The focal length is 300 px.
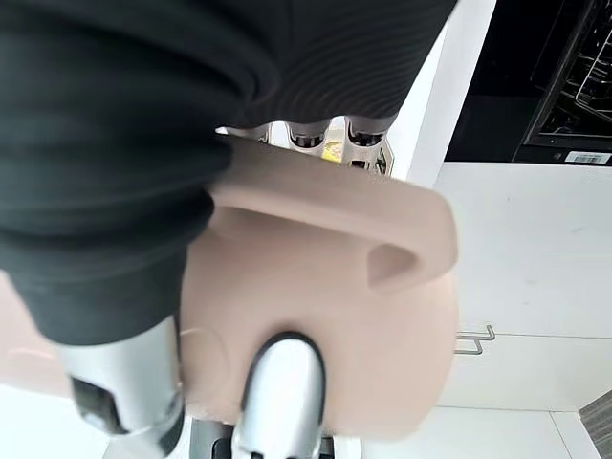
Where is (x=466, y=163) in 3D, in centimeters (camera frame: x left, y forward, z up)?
(-25.5, 43.8, 11.9)

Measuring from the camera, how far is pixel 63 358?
0.224 ft

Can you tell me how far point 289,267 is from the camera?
0.334 ft

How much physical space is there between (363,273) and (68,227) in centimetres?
8.4

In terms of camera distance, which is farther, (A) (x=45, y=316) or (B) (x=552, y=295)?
(B) (x=552, y=295)

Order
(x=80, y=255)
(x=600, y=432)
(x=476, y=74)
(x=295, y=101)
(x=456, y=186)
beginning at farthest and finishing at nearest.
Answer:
(x=600, y=432) > (x=456, y=186) > (x=476, y=74) > (x=295, y=101) > (x=80, y=255)

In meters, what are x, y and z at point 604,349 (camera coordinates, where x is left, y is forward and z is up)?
(-0.766, 0.718, -0.253)

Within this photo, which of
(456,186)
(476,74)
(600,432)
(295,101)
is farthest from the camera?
(600,432)

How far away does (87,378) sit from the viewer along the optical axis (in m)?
0.07

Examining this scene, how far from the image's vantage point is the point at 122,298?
2.39 inches

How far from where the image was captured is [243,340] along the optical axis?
10.0 centimetres

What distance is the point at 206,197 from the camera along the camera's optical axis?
0.06 metres

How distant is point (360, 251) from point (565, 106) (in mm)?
451

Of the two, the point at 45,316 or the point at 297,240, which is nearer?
the point at 45,316

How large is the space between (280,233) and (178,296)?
0.132 feet

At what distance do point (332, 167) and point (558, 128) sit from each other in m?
0.48

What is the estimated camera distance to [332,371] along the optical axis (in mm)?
104

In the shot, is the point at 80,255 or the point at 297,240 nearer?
the point at 80,255

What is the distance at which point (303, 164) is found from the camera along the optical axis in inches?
2.78

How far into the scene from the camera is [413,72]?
79 mm

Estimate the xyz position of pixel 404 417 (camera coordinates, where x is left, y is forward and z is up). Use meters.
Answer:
(-0.041, 0.107, -0.061)

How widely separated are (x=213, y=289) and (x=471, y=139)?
1.427 ft

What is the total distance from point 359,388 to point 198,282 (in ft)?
0.22
